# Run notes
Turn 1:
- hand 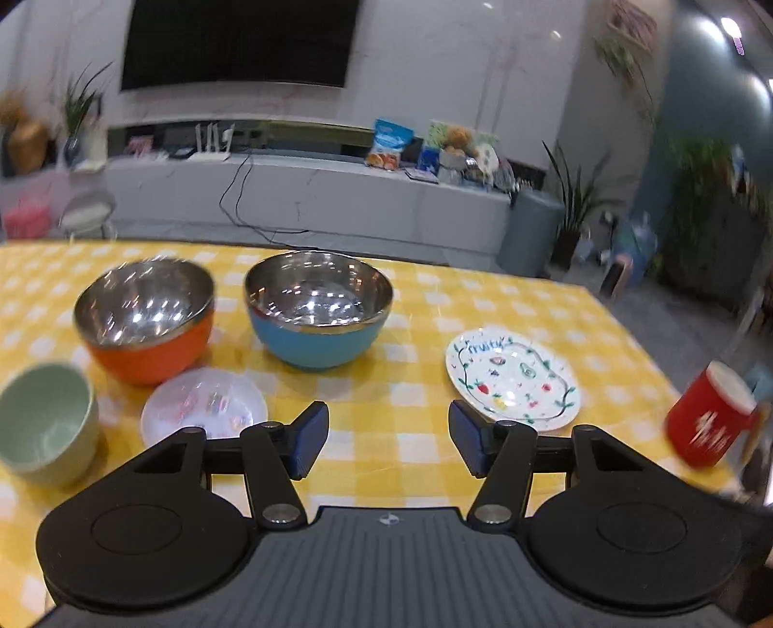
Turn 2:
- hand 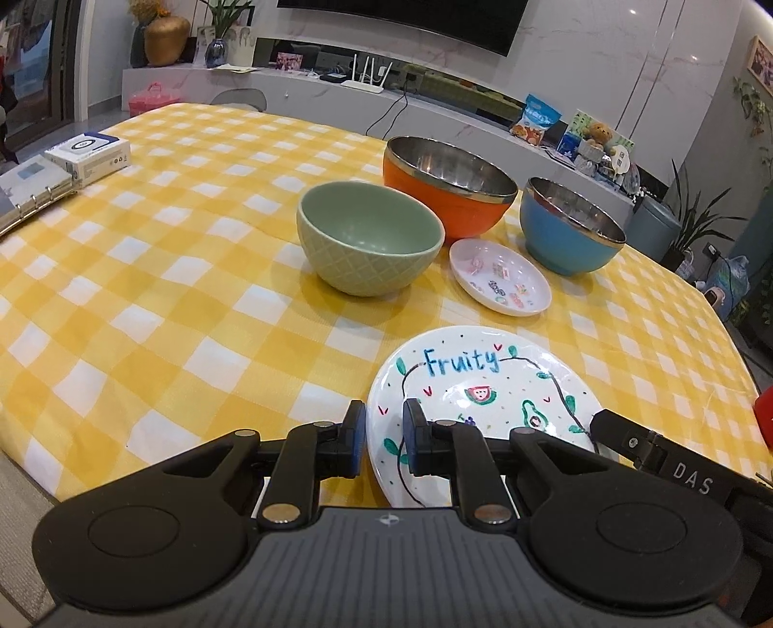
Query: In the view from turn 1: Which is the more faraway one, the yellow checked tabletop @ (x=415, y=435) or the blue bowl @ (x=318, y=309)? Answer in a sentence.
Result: The blue bowl is the more distant one.
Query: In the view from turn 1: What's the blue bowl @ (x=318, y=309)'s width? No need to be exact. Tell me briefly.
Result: Close to 0.10 meters.
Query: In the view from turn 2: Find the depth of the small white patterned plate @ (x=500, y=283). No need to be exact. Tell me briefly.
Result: 0.29 meters.
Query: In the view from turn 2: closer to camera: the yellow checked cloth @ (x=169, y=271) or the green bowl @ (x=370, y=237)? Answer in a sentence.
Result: The yellow checked cloth is nearer.
